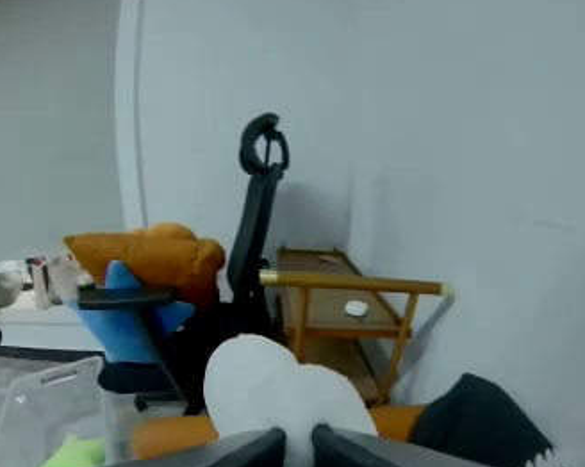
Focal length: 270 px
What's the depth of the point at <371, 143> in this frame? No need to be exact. 1058 millimetres
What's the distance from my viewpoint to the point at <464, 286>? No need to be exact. 488 millimetres
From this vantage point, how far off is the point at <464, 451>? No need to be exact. 288 millimetres
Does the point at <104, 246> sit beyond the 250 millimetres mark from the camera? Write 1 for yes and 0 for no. 1
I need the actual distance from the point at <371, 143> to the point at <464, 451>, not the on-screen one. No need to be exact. 1035 millimetres
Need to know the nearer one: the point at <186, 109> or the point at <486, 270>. the point at <486, 270>
